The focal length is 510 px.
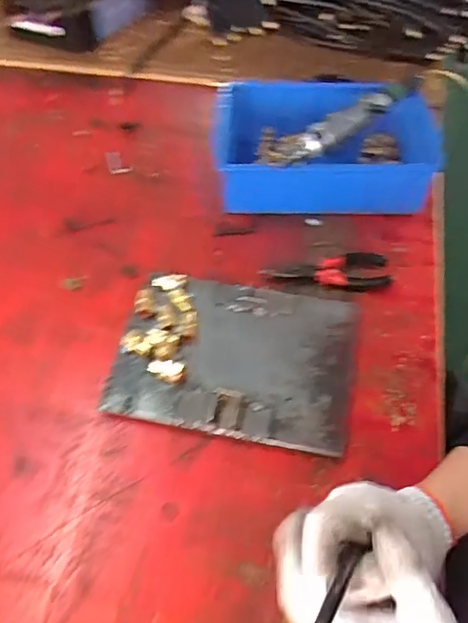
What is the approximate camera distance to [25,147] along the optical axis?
857mm

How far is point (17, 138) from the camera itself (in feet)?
2.87

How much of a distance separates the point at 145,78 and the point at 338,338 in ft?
2.12

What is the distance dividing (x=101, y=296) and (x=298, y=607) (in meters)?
0.42

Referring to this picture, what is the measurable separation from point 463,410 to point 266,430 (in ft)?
0.76

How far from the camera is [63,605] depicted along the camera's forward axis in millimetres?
428

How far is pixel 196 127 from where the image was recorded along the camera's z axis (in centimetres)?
87.9

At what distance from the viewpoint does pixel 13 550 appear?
1.515 ft

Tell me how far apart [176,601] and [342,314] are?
34.6cm

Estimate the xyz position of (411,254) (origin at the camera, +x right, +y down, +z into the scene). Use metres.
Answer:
(0.236, -0.075, 0.680)

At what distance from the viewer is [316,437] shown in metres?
0.51

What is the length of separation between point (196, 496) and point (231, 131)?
1.767 ft

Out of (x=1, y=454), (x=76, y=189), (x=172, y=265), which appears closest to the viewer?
(x=1, y=454)

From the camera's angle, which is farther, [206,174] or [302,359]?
[206,174]

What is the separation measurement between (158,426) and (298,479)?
0.15 meters

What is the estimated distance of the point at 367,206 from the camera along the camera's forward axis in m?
0.70

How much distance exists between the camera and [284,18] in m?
0.99

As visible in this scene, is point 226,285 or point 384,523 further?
point 226,285

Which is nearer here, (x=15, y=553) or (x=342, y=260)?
(x=15, y=553)

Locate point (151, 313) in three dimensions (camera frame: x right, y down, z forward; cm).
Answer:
(-9.4, 0.3, 58.9)

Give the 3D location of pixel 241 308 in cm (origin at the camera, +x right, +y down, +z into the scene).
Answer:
(0.9, -0.3, 60.2)

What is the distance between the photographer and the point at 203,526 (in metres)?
0.47

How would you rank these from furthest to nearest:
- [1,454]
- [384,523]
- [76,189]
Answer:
[76,189] > [1,454] > [384,523]
